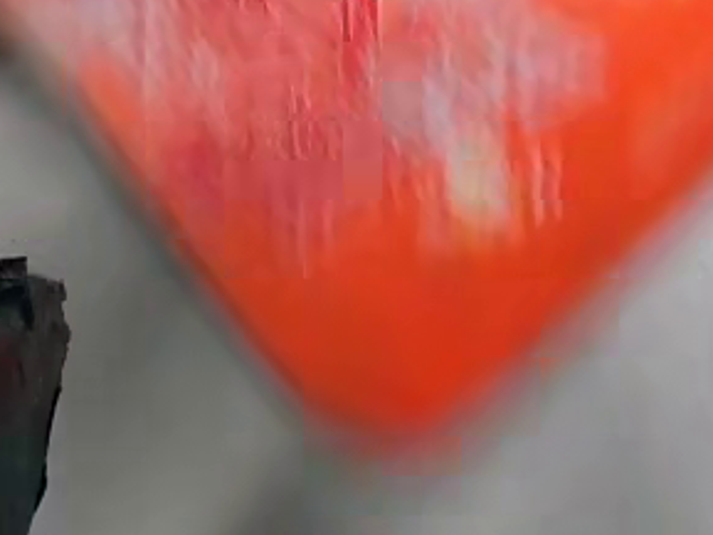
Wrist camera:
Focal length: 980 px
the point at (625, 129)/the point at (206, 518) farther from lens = The point at (625, 129).
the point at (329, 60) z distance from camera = 16.7 centimetres.
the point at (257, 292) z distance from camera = 13.5 centimetres.
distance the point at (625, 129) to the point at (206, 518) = 9.2 centimetres.
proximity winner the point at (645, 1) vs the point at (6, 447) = The point at (6, 447).
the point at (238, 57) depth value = 16.7 centimetres.
